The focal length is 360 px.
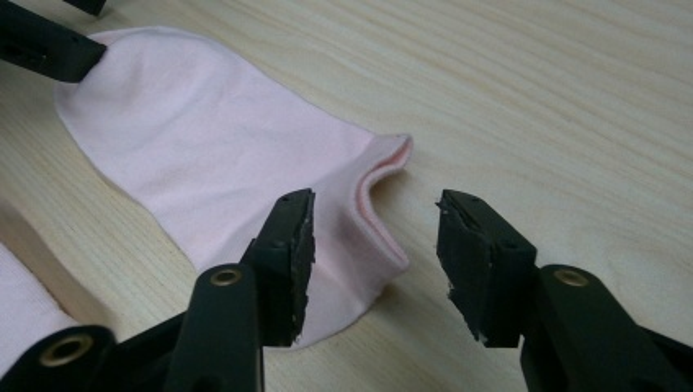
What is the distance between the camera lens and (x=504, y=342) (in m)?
0.073

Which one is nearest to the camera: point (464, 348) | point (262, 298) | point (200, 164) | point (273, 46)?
point (262, 298)

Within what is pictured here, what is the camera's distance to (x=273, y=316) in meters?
0.073

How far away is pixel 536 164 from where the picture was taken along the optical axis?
0.139 metres

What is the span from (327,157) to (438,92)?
59mm

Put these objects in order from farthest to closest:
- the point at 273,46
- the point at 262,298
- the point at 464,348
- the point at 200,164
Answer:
1. the point at 273,46
2. the point at 200,164
3. the point at 464,348
4. the point at 262,298

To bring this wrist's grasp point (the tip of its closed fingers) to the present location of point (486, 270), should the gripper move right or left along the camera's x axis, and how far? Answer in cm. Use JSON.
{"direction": "right", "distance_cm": 1.9}

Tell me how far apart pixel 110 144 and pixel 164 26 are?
7.0 centimetres

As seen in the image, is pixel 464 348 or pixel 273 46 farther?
pixel 273 46

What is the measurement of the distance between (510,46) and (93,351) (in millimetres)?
180

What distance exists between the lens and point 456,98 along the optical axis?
0.502ft

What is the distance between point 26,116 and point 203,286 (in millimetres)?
177

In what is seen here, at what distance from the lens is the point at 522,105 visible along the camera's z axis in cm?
14.9

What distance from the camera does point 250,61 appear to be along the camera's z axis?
0.171 meters

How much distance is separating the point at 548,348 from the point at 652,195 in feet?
0.350

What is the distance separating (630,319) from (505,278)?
0.76 inches

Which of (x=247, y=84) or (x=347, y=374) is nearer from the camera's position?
(x=347, y=374)

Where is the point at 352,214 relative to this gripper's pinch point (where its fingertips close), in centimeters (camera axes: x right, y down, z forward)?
(-0.7, -0.1, -0.3)

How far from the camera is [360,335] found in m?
0.123

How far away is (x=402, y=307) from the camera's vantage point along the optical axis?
0.409 ft

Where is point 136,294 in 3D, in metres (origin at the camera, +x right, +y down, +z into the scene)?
(-0.080, 0.038, 0.135)

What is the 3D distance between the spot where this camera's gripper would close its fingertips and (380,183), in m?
0.029

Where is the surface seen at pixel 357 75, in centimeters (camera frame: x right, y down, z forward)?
(0.5, -5.5, 16.2)

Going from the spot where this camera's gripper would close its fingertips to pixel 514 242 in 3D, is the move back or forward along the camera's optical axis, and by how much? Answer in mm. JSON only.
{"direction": "back", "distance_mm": 42}

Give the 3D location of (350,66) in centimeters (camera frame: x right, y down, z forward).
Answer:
(0.2, -6.0, 16.5)

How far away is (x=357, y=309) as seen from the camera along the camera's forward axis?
0.126 meters
